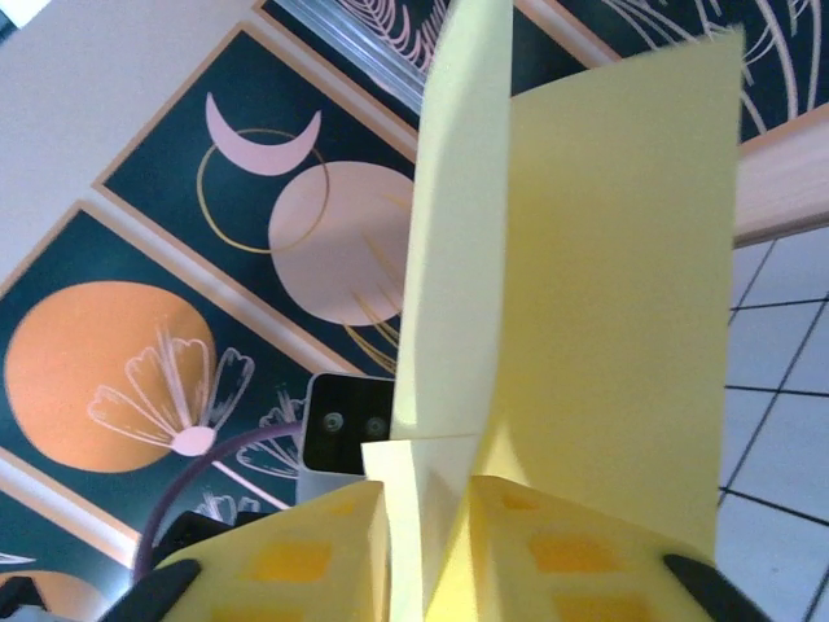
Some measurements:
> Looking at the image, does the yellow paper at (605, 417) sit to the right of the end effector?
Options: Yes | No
Yes
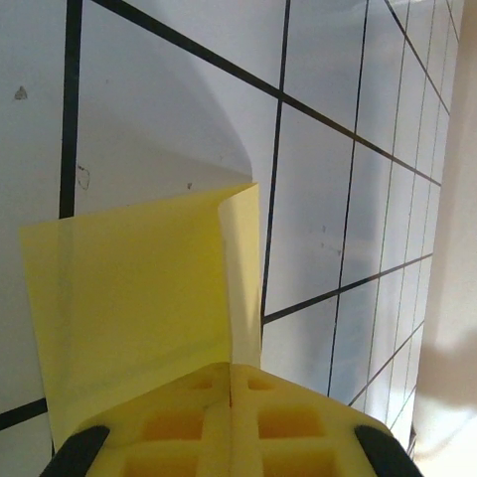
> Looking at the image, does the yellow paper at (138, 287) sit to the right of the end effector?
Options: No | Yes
No
